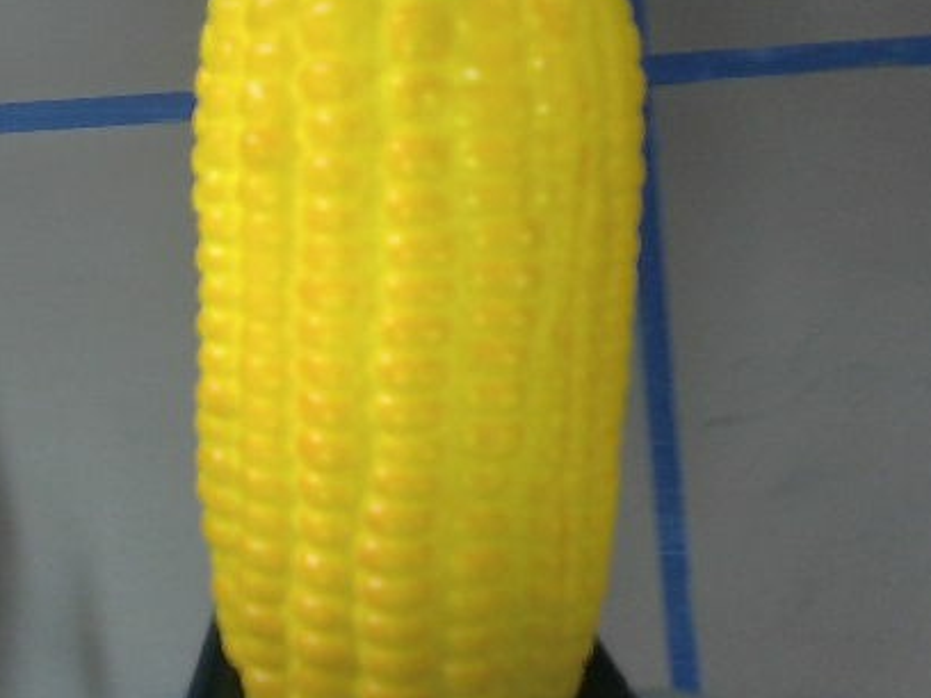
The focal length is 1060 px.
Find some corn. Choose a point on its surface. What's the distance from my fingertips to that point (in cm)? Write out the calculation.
Where the fingertips would meet: pixel (391, 647), depth ≈ 16.0 cm
Corn: pixel (416, 160), depth ≈ 10.5 cm
Forward = object depth − fingertip depth = 10.5 − 16.0 = -5.5 cm
Right of the fingertips ≈ -0.2 cm
Down from the fingertips ≈ -6.8 cm
Straight-line distance = √(forward² + right² + down²) = √((-5.5)² + (-0.2)² + (-6.8)²) = 8.7 cm
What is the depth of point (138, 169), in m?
0.352
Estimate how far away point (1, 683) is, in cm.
36.0
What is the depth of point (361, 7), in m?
0.106
